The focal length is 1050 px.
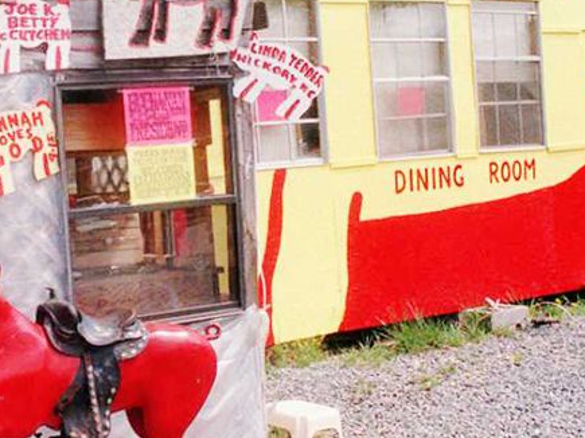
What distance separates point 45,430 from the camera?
472 centimetres

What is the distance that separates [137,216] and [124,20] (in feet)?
3.06

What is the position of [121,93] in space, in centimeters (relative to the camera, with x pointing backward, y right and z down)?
(-482, -79, -58)

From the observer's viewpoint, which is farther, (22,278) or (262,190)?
(262,190)

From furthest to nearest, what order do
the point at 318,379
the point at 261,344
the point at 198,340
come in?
the point at 318,379 → the point at 261,344 → the point at 198,340

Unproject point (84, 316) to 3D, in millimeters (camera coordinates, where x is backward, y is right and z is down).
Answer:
(-4055, -813, 384)

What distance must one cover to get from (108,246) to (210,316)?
0.60 meters

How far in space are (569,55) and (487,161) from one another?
1526 millimetres

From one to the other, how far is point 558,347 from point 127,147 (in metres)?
5.51

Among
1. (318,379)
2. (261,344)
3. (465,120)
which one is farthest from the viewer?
(465,120)

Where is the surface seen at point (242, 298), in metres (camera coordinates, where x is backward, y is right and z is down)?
(-5.16, -0.25, 0.39)

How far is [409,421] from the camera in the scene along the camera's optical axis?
7.08m

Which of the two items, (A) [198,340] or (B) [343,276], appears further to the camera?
(B) [343,276]

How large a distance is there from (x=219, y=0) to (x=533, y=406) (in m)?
3.85

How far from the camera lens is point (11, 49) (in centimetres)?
442

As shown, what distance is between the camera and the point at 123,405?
422cm

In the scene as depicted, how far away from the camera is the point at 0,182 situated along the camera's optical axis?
4385mm

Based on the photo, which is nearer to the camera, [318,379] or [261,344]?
[261,344]

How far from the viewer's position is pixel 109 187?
481 centimetres

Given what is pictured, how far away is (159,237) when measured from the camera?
5037mm

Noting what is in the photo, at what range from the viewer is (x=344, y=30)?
920 centimetres

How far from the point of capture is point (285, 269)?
8862 millimetres

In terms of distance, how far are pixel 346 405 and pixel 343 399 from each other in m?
0.15
